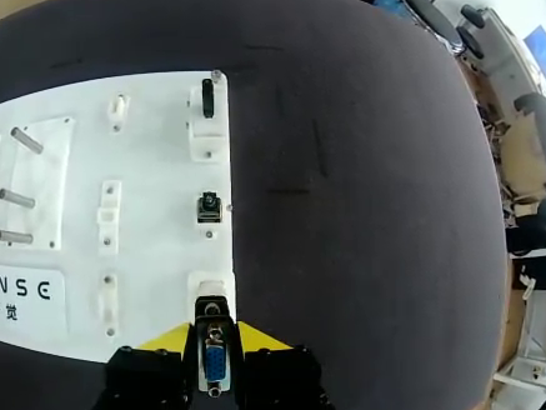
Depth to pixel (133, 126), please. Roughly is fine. About 19 centimeters.
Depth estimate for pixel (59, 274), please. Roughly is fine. About 15 centimeters.
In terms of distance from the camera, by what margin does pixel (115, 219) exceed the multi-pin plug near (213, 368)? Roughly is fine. About 8 centimeters.
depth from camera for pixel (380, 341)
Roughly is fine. About 22 centimeters.
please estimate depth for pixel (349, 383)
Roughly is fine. About 21 centimeters.
